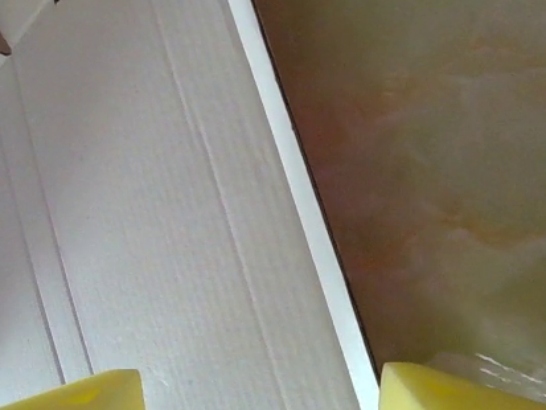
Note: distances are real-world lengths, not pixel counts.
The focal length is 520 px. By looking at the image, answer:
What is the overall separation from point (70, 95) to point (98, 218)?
1.96 inches

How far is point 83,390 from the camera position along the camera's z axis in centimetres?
8.2

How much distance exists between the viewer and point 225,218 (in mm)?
154

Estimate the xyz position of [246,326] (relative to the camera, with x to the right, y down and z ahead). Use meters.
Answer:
(-0.008, 0.036, 0.154)

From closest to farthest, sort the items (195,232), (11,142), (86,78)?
(195,232) → (86,78) → (11,142)

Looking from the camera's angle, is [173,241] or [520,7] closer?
[520,7]

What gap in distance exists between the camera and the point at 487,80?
0.340ft

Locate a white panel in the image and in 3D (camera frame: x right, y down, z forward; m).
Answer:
[131, 214], at (-0.051, 0.003, 0.182)

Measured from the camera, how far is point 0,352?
0.276 meters

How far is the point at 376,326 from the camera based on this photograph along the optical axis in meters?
0.128

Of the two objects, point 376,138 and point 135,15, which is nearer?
point 376,138

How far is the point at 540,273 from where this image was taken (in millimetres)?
103

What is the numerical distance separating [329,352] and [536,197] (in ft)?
0.212

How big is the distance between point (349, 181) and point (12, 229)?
190 mm

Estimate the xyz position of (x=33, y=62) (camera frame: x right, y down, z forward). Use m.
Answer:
(-0.102, -0.061, 0.212)

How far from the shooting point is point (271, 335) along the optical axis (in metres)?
0.149

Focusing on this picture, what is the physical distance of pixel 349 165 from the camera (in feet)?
0.413

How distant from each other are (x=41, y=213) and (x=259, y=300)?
127 mm
